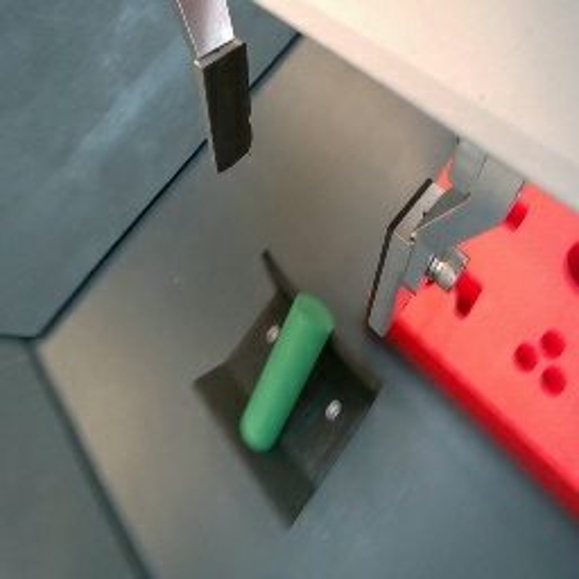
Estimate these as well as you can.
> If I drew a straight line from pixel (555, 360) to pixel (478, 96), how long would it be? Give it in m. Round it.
0.25
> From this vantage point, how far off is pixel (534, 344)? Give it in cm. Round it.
26
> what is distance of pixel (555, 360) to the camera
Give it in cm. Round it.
25
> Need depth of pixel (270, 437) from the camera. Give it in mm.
286
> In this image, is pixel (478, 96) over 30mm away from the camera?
yes
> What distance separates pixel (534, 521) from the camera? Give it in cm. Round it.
27
